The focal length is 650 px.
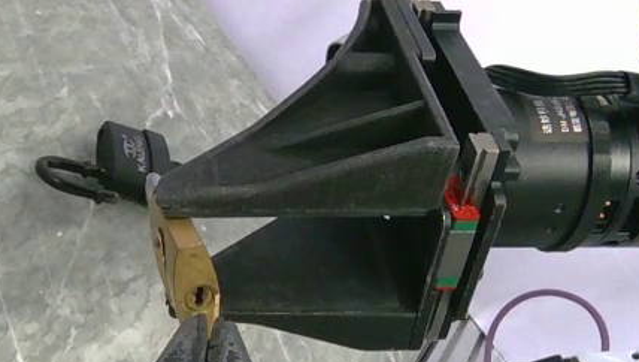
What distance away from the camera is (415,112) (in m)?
0.190

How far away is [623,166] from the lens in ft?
0.713

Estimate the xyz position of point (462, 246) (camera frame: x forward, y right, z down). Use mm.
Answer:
(194, 41, 19)

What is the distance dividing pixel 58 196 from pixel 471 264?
302 millimetres

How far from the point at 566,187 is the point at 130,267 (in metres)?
0.294

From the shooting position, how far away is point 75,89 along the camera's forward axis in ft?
1.609

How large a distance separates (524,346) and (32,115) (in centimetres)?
59.4

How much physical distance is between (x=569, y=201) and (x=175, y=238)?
0.128m

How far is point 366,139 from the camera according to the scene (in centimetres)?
19.4

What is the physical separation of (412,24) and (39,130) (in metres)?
0.306

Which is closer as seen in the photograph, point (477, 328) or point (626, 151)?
point (626, 151)

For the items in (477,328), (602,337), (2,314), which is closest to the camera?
(2,314)

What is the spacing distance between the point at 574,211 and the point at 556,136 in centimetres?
2.6

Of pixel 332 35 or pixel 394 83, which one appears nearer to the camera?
pixel 394 83

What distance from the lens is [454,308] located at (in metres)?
0.213

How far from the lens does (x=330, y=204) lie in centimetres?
17.8

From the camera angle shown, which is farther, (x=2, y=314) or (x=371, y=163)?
(x=2, y=314)

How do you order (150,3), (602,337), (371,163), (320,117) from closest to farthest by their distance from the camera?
(371,163) → (320,117) → (150,3) → (602,337)

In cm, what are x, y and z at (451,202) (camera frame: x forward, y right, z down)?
(19.2, 3.7, 0.7)

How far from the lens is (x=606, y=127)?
21.9cm

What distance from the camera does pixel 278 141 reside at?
0.196m

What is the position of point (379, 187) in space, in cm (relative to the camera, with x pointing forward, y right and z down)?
(17.7, 1.6, 0.2)

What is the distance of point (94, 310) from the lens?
1.234ft
